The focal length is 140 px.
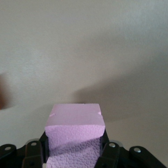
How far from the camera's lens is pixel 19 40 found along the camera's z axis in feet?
0.71

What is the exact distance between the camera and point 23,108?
0.24 metres

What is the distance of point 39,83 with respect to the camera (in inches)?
9.10

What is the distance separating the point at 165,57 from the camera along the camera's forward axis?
0.22m

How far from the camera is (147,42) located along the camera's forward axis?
21.6cm

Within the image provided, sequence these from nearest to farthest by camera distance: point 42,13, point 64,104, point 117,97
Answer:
1. point 64,104
2. point 42,13
3. point 117,97

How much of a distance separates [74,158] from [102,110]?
117 mm

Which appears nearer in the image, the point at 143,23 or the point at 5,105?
the point at 143,23

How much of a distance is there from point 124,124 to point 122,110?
27mm

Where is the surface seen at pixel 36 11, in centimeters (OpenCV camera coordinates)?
(-7.3, -11.1, 20.8)

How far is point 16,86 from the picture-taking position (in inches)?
9.17

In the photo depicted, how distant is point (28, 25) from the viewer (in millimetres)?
212

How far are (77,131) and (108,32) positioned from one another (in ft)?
0.52

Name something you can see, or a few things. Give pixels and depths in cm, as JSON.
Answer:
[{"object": "pink block", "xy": [75, 134], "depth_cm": 13.0}]

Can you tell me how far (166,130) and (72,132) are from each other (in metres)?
0.20

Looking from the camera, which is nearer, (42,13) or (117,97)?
(42,13)

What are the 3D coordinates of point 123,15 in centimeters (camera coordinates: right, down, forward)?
(6.1, -10.5, 20.8)

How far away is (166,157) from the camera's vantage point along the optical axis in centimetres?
26.0
